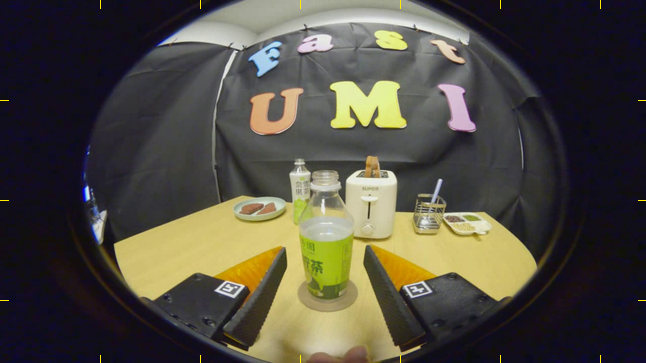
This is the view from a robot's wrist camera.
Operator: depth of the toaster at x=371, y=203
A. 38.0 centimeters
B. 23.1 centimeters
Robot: A
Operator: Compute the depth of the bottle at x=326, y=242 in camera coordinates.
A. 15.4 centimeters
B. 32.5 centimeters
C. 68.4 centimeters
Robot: A
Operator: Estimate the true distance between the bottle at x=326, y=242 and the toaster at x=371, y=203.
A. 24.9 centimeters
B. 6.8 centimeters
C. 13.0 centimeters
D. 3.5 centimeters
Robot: A
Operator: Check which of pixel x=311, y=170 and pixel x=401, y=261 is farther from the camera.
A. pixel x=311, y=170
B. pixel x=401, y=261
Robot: A
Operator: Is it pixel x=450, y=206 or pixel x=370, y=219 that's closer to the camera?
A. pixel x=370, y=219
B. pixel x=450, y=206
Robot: A
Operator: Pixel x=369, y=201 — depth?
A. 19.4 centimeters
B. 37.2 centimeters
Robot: B
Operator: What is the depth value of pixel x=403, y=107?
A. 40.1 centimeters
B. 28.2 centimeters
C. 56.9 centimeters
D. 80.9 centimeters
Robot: C
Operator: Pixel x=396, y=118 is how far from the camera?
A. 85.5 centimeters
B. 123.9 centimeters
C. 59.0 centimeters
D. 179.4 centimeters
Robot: C
